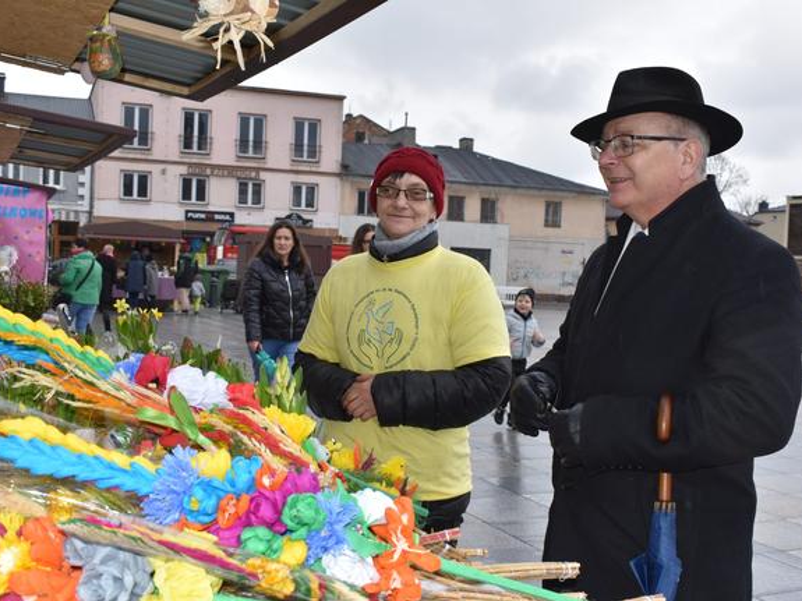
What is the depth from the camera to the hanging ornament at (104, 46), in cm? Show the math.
Opposite edges: (106, 14), (115, 77)
Physical size across the view ≈ 25.3 cm
Size in pixels = √((115 − 106)² + (77 − 14)²) = 64 px
Focal length ≈ 820 px
Distance from the camera = focal length × physical size ÷ size in pixels = 820 × 25.3 ÷ 64 = 324.2 cm
